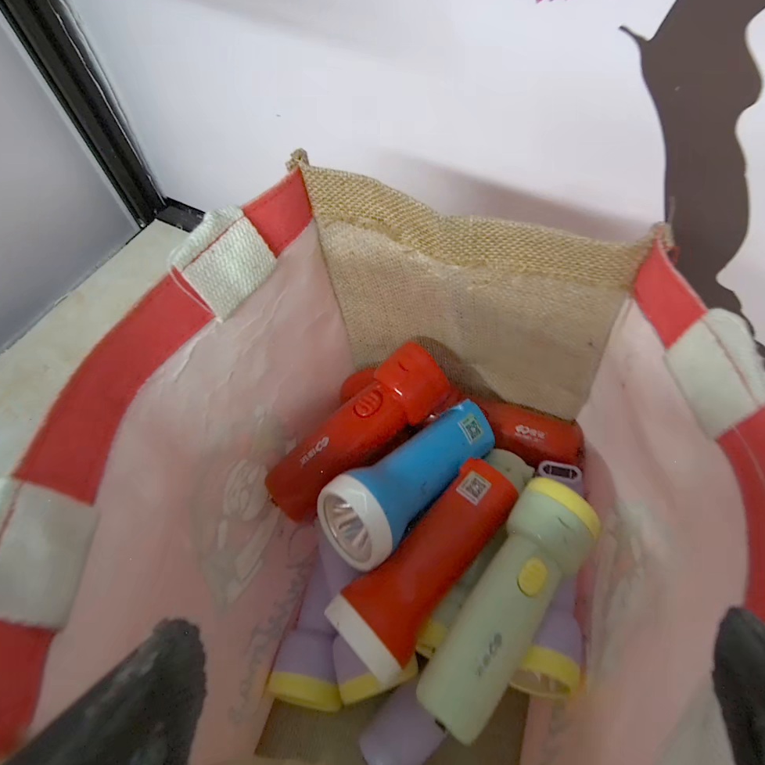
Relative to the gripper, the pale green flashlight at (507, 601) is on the right.
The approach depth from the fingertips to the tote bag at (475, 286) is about 0.19 m.
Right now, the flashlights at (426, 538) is 0.20 m from the gripper tips.
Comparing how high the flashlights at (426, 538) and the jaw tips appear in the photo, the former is higher.
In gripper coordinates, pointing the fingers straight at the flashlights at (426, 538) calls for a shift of 0.02 m to the left and 0.13 m down.
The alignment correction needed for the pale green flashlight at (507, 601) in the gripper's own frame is 0.02 m to the right and 0.13 m down.
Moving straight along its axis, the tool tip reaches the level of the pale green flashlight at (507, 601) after 0.12 m.
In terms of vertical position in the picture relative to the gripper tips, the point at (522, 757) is further down.
